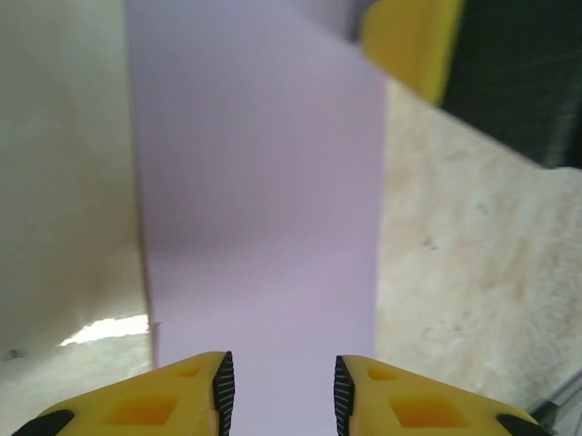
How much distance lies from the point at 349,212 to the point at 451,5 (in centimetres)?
8.0

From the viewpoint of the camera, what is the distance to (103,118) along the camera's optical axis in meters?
0.094

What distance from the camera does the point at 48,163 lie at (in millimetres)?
88

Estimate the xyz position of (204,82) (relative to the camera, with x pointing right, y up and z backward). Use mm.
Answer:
(-24, 37, -108)

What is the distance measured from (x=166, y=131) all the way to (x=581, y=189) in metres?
0.376

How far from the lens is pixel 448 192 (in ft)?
0.670

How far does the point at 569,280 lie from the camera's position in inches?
15.51

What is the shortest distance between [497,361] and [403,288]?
0.581ft

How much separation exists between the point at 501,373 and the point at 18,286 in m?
0.353

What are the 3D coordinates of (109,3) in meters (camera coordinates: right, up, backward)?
(-0.041, 0.049, -0.089)

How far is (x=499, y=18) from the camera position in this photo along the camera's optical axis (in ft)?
0.311

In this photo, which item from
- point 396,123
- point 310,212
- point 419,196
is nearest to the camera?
point 310,212

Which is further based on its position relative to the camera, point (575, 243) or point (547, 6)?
point (575, 243)

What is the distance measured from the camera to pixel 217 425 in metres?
0.082

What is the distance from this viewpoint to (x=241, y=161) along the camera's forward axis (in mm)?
121

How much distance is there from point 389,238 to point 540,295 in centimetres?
24.6

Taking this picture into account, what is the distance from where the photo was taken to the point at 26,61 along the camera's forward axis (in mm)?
82

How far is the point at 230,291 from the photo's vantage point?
5.08 inches

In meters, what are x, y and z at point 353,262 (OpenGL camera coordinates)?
(0.026, -0.019, -0.167)

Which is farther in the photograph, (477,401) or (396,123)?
(396,123)

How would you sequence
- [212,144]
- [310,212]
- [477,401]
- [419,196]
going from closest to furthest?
[477,401]
[212,144]
[310,212]
[419,196]

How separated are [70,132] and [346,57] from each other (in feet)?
0.304

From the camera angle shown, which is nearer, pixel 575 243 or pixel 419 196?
pixel 419 196
